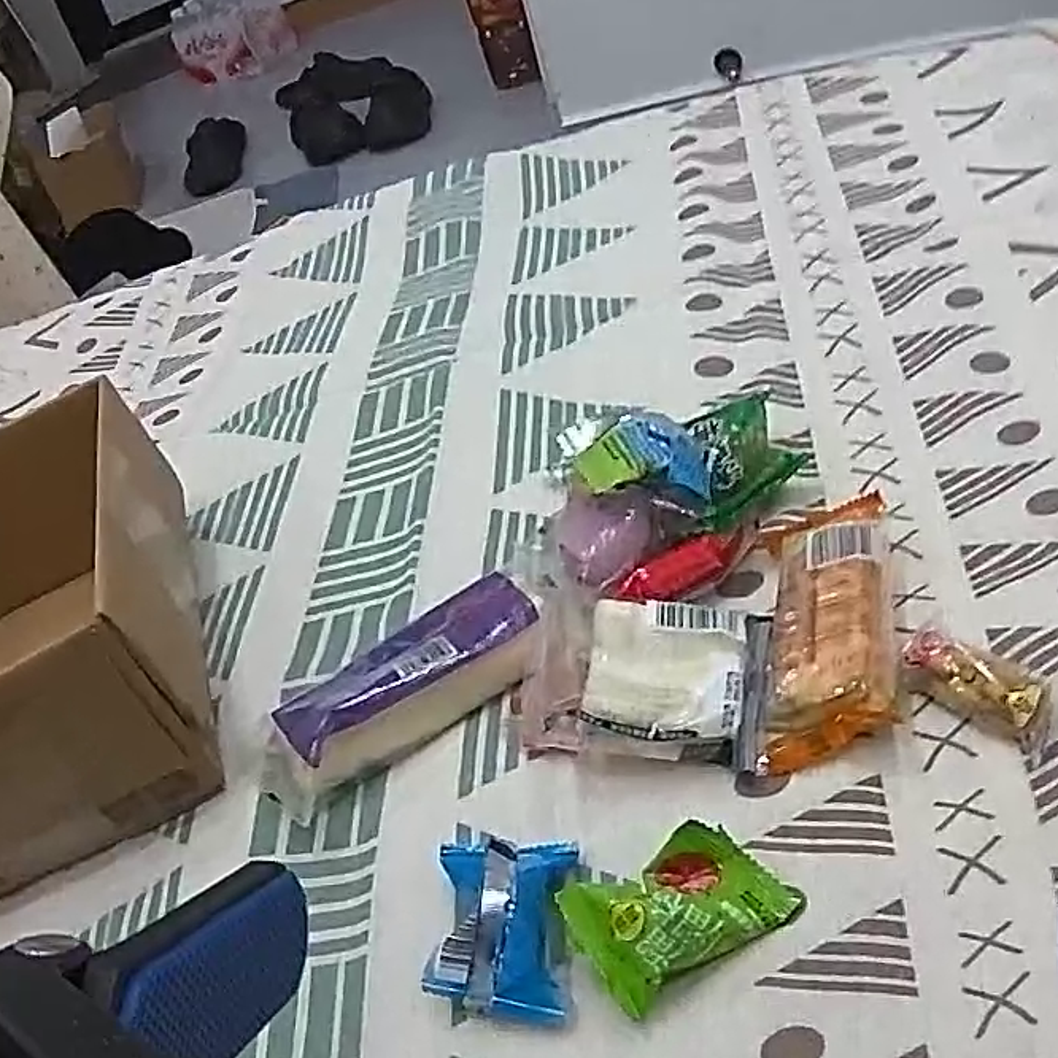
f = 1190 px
If the green packet near (679, 914) stays put, which way does the blue packet near (504, 930) go to reach it, right or left?
Right
Compared with the purple bar, which side is the green packet near (679, 914) on in the image, left or right?
Right
Would the purple bar be narrow enough to fit between fingers spread 100 millimetres apart?
Yes
To get to the green packet near (679, 914), does the purple bar need to travel up or down in the frame?
Down
is the blue packet near (504, 930) down or up from the purple bar in the frame
Down
